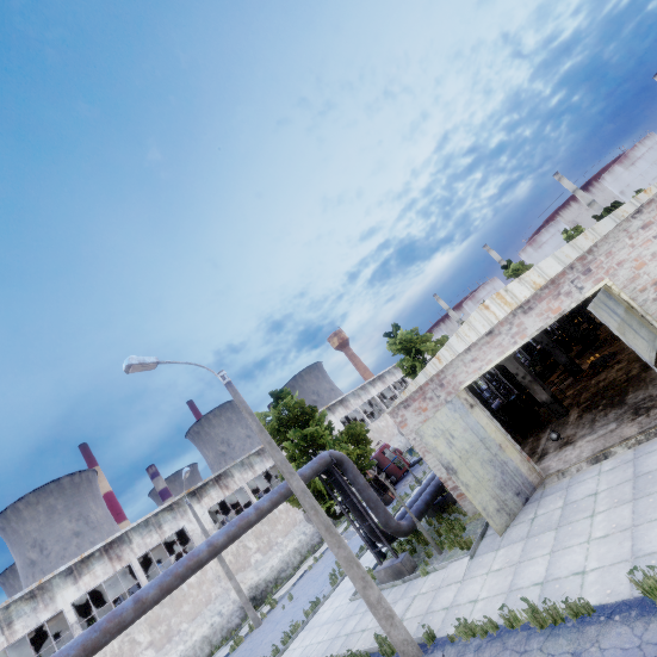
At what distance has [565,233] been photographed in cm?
7685

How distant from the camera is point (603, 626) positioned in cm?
659

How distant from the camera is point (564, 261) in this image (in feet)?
36.5

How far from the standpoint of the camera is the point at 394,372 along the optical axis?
5552 centimetres

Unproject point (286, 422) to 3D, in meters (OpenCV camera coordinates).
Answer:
(-2.12, 4.78, 19.10)

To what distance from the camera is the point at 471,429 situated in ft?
43.5

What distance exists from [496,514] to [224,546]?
840 centimetres

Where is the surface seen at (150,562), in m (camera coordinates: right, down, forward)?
(-18.30, 24.13, 38.70)

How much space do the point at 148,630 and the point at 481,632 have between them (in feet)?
81.6

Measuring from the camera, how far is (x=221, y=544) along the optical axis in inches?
450

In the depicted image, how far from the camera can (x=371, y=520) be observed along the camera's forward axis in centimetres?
1499

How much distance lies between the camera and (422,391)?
596 inches

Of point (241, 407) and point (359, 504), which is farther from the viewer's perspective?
point (359, 504)

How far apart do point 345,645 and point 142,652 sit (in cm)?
1836

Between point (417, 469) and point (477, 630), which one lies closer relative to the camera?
point (477, 630)

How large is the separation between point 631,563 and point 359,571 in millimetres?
5792

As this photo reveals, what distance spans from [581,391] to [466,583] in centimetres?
1239

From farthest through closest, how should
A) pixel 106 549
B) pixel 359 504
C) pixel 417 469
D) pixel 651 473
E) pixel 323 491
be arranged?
pixel 417 469 → pixel 106 549 → pixel 323 491 → pixel 359 504 → pixel 651 473

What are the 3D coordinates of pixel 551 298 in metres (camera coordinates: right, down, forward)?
(6.74, -0.87, 11.75)

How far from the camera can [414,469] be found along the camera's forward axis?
34.0 metres

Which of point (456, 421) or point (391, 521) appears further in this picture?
point (391, 521)

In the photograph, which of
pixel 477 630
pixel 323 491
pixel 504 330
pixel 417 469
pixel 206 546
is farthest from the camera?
pixel 417 469

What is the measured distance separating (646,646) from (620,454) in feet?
21.9
